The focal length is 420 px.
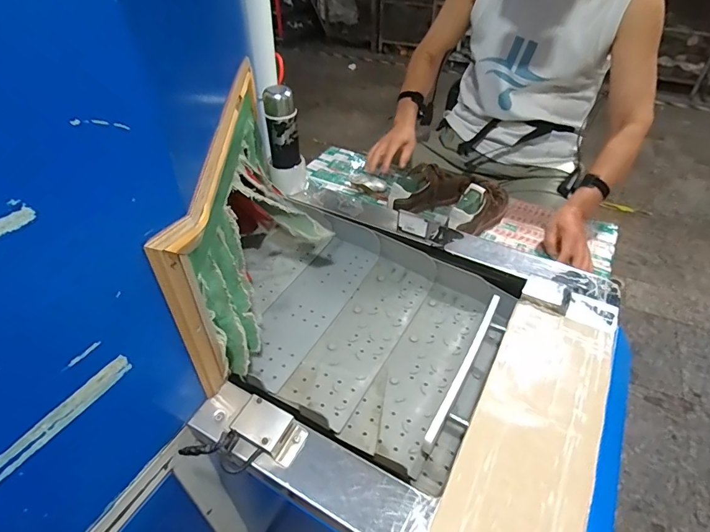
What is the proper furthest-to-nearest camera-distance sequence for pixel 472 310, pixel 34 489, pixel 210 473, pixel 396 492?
1. pixel 472 310
2. pixel 210 473
3. pixel 396 492
4. pixel 34 489

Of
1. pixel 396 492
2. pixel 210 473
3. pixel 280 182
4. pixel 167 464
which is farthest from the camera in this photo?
pixel 280 182

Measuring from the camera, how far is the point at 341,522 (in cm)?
50.0

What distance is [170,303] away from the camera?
481 millimetres

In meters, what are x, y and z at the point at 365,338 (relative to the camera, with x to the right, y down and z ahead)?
(0.019, 0.128, 0.747)

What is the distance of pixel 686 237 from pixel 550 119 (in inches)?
56.40

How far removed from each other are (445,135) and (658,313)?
1.197 meters

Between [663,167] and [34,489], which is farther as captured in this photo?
[663,167]

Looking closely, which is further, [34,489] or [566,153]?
[566,153]

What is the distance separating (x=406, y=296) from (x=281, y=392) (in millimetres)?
306

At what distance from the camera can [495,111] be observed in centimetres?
108.0

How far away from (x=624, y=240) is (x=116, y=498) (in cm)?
211.5

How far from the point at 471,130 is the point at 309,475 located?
988mm

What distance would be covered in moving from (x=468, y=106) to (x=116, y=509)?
1186 millimetres

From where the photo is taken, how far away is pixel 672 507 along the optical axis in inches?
46.24

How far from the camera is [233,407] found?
0.598m

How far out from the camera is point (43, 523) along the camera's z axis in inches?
16.90

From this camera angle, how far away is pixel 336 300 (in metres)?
0.801

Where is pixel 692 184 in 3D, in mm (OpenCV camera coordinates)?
(1832, -444, 2290)

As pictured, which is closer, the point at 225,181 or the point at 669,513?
the point at 225,181

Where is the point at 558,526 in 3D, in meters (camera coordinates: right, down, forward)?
(0.235, 0.301, 0.489)

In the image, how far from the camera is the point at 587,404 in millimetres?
598

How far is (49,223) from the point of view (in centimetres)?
34.0
